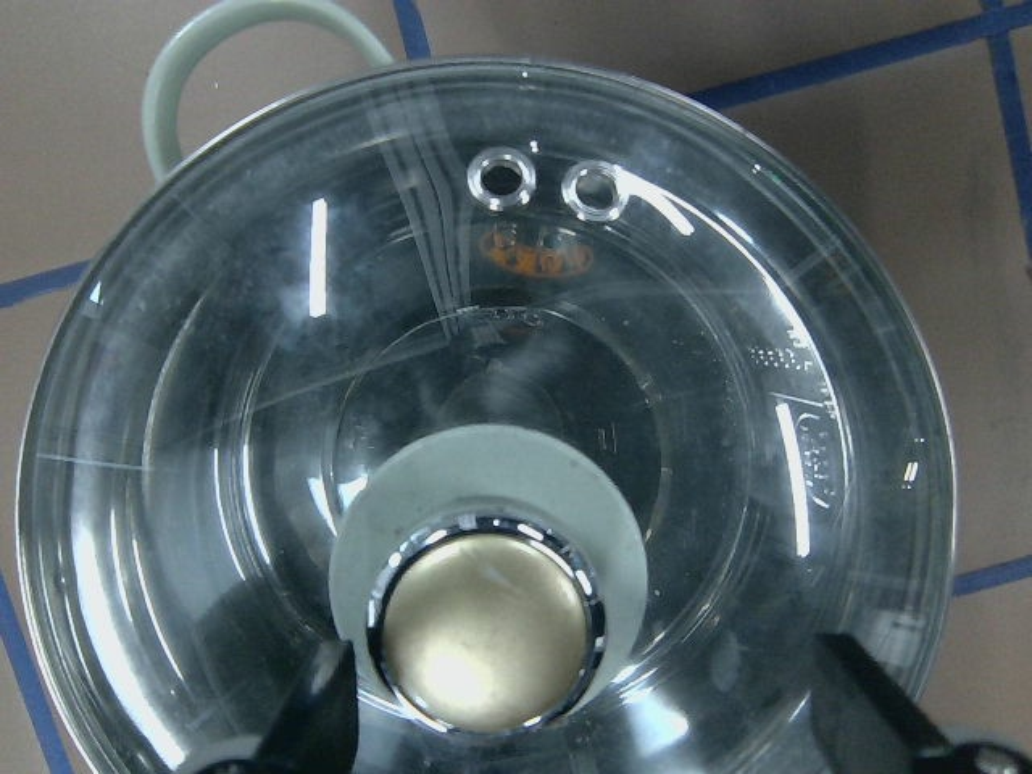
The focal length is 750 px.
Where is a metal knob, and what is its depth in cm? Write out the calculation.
Pixel: (489, 626)
Opposite edges: (395, 691), (572, 579)
Apparent span = √((572 - 395)² + (691 - 579)²) = 209 px
Physical span ≈ 3.9 cm
Depth = focal length × physical span / apparent span = 750 × 3.9 / 209 = 14.0 cm
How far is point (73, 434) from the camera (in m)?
0.18
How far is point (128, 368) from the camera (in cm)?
18.8
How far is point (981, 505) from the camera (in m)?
0.33
